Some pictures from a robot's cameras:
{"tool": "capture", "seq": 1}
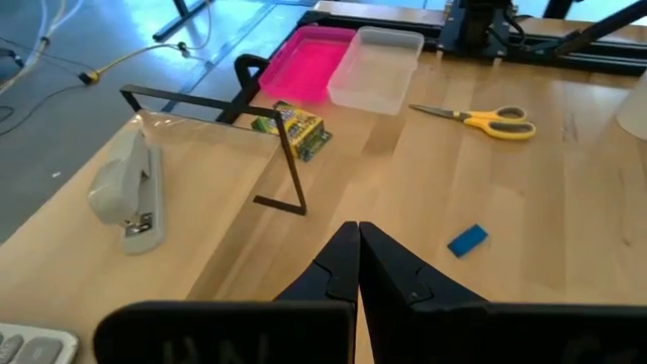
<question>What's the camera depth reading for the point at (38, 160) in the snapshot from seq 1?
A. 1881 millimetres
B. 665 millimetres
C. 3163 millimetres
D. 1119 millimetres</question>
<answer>A</answer>
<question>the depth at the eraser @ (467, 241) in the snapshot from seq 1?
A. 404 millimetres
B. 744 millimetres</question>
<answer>A</answer>
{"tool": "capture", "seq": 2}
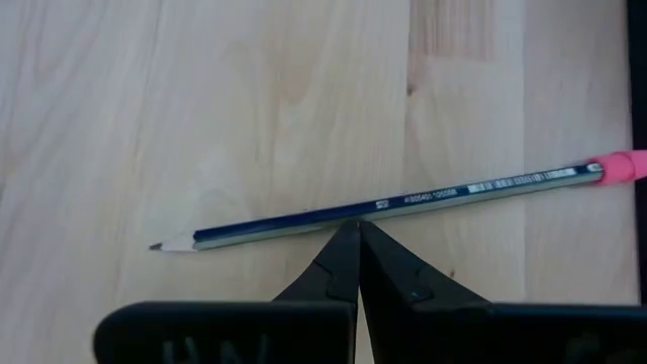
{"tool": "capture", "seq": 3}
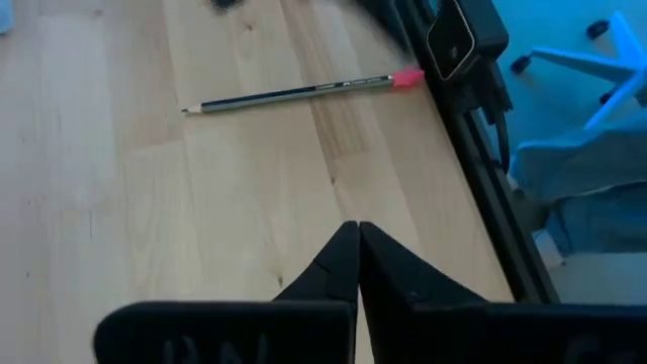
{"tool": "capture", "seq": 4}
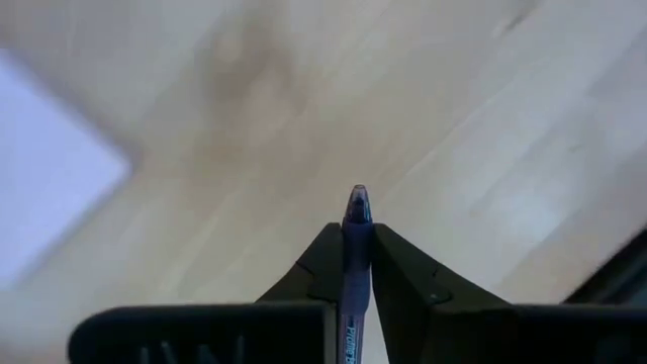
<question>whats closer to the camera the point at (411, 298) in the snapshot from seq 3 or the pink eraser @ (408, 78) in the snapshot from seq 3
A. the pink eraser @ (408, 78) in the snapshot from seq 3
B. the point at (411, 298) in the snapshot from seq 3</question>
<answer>B</answer>
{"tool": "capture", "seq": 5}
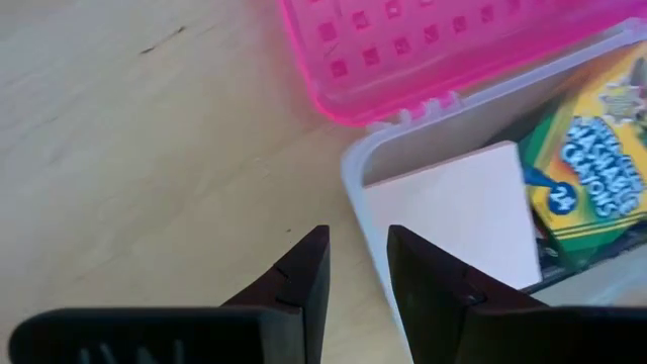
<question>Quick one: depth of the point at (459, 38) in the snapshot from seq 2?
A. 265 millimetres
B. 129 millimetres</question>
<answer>B</answer>
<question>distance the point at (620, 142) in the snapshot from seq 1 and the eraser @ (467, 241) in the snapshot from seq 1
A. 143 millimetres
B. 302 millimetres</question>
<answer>B</answer>
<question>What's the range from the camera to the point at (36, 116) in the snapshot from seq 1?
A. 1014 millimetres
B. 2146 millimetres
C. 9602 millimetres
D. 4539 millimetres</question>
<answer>B</answer>
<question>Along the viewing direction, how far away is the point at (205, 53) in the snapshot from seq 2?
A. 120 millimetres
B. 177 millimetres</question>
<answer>A</answer>
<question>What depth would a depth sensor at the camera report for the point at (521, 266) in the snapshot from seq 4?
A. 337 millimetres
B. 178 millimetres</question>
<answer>B</answer>
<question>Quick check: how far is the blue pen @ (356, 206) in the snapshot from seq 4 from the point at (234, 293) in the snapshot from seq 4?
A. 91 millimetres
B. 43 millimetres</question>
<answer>A</answer>
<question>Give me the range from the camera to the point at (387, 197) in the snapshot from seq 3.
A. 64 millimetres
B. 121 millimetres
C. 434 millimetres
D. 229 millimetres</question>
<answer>D</answer>
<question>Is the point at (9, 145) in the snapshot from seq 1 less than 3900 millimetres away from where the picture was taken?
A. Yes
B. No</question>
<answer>A</answer>
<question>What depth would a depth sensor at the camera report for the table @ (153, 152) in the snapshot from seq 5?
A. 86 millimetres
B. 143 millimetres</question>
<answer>B</answer>
